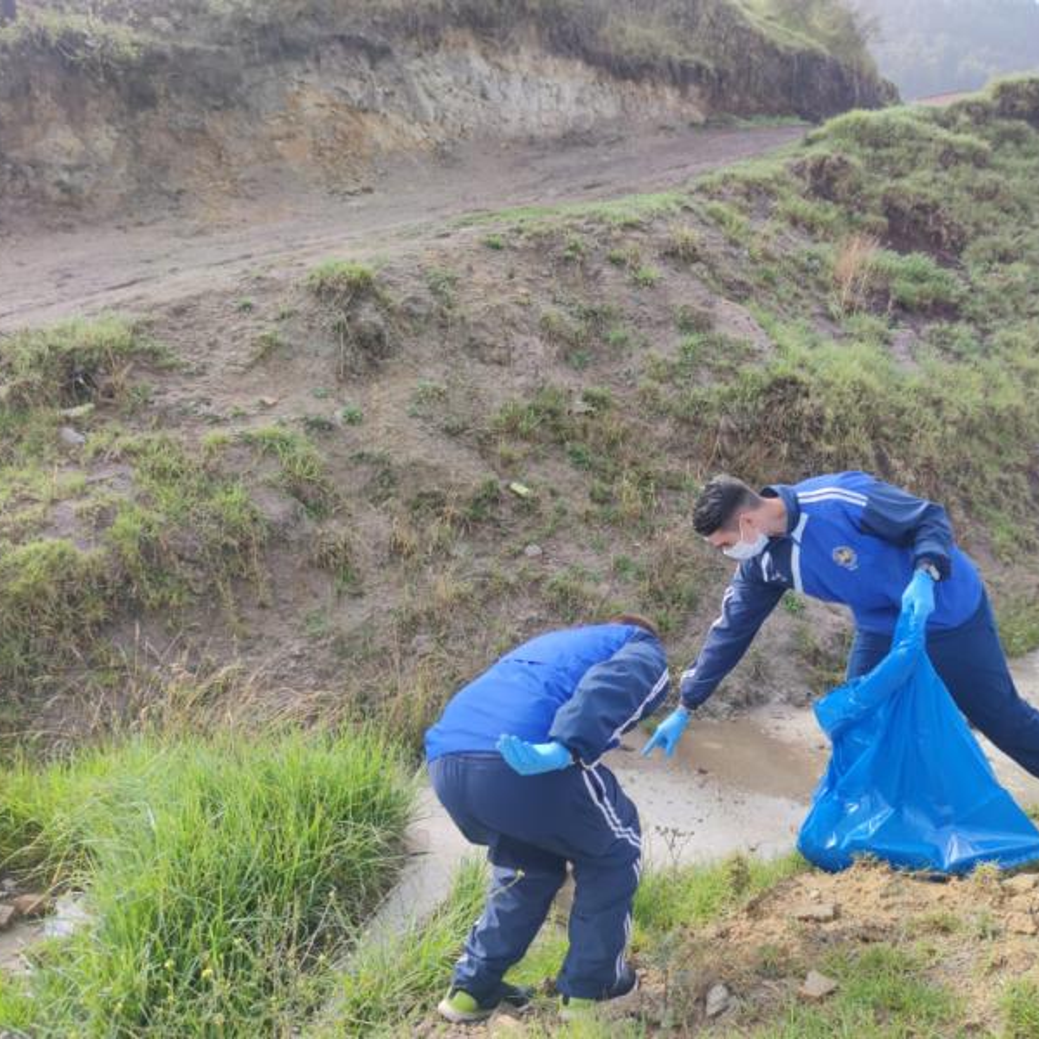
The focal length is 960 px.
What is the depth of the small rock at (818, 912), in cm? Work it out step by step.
Edges: (793, 912), (838, 912)
True size ≈ 13.6 cm
Size in pixels = 838 − 793 = 45 px
Depth = focal length × true size ÷ size in pixels = 960 × 13.6 ÷ 45 = 290.1 cm
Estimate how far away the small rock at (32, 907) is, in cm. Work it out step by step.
Edges: (14, 908), (51, 902)
True size ≈ 12.7 cm
Size in pixels = √((51 − 14)² + (908 − 902)²) = 37 px
Depth = focal length × true size ÷ size in pixels = 960 × 12.7 ÷ 37 = 329.5 cm
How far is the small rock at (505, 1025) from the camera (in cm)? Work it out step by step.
Edges: (485, 1024), (529, 1024)
True size ≈ 11.7 cm
Size in pixels = 529 − 485 = 44 px
Depth = focal length × true size ÷ size in pixels = 960 × 11.7 ÷ 44 = 255.3 cm
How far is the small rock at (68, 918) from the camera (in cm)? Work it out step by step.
Edges: (46, 919), (89, 919)
True size ≈ 13.2 cm
Size in pixels = 89 − 46 = 43 px
Depth = focal length × true size ÷ size in pixels = 960 × 13.2 ÷ 43 = 294.7 cm
